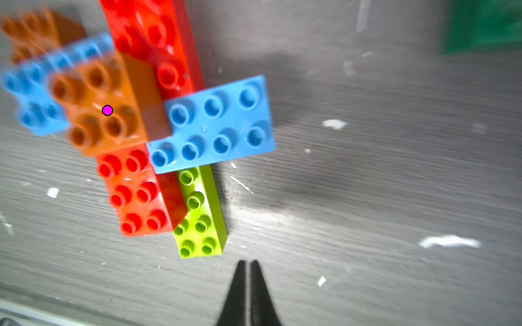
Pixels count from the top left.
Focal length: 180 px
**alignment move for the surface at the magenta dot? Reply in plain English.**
The end effector points straight at the surface at the magenta dot after shifting 0.062 m to the left and 0.072 m up.

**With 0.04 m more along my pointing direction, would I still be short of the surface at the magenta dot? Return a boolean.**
false

